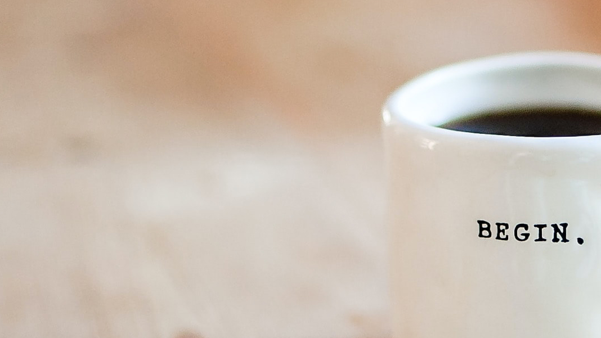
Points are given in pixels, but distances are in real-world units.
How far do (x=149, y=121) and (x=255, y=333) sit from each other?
0.99 feet

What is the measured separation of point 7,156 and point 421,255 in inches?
15.4

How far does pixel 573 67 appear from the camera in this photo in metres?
0.40

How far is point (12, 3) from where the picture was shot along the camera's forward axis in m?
1.06

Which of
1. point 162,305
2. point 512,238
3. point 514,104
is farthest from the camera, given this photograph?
point 162,305

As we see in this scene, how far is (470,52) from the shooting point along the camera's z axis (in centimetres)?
86

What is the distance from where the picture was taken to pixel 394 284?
1.26 feet

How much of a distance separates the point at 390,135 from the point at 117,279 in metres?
0.20

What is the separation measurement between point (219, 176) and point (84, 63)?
273mm

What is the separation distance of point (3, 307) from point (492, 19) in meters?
0.56

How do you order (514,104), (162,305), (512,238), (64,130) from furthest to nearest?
1. (64,130)
2. (162,305)
3. (514,104)
4. (512,238)

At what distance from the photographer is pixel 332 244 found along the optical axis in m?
0.55

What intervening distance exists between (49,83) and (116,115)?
0.32ft

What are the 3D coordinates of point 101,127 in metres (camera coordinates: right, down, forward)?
(-0.13, -0.03, 0.74)

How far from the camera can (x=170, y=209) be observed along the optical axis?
602 millimetres

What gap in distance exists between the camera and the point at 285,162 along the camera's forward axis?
0.66 meters

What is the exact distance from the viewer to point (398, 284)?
0.38 metres

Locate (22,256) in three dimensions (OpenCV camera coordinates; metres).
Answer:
(-0.13, 0.04, 0.55)

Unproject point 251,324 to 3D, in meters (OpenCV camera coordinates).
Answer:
(-0.02, 0.06, 0.48)

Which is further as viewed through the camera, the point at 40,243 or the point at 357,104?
the point at 357,104

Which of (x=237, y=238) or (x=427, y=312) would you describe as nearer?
(x=427, y=312)

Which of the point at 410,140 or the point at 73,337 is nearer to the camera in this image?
the point at 410,140

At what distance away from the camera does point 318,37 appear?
92cm
